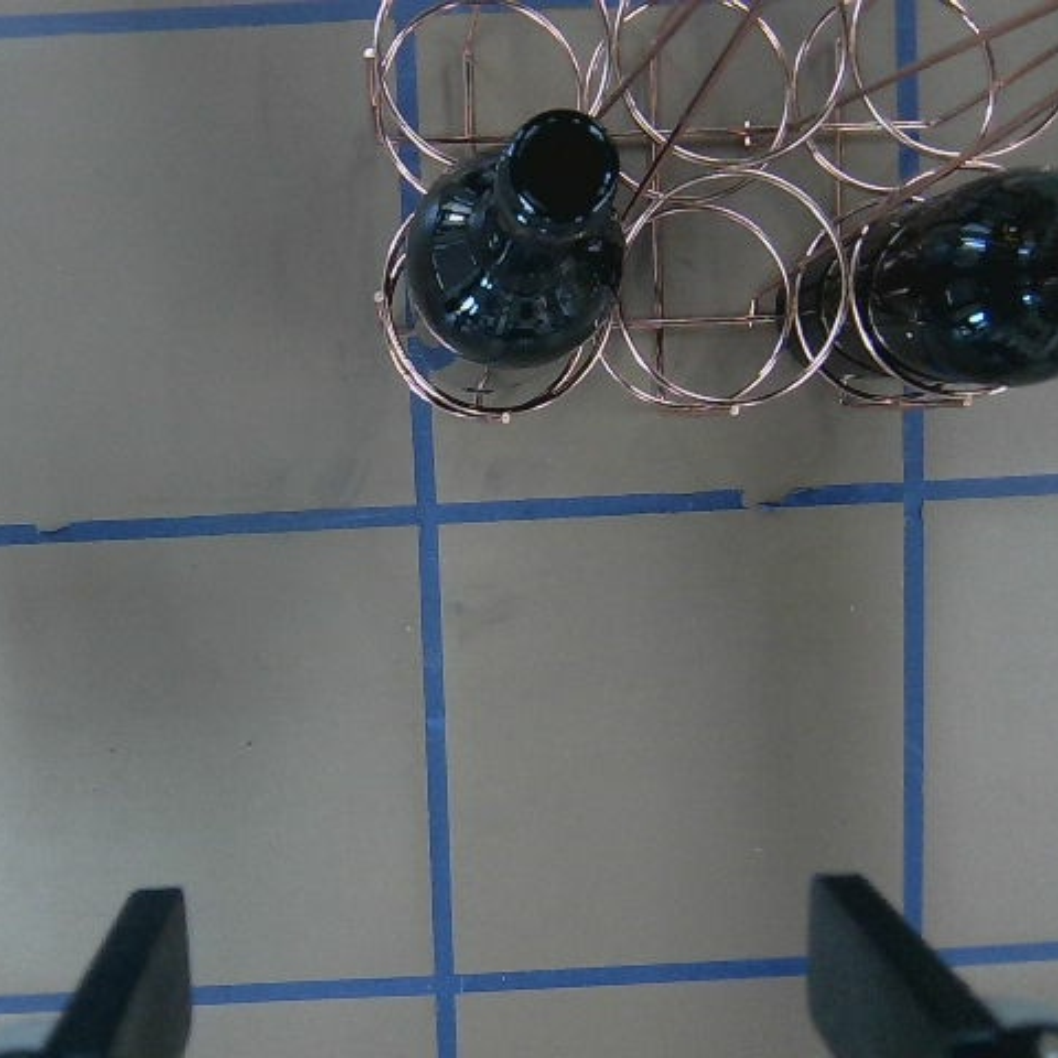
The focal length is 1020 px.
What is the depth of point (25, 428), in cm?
49.0
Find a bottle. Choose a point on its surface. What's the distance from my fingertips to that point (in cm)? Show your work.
Where the fingertips would meet: at (491, 905), depth ≈ 16.0 cm
Bottle: at (486, 298), depth ≈ 31.6 cm
Forward = object depth - fingertip depth = 31.6 - 16.0 = 15.6 cm
Right of the fingertips ≈ 0.9 cm
Down from the fingertips ≈ -12.9 cm
Distance = sqrt(forward^2 + right^2 + down^2) = sqrt(15.6^2 + 0.9^2 + (-12.9)^2) = 20.3 cm
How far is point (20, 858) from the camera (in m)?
0.509
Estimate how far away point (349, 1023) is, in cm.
51.9
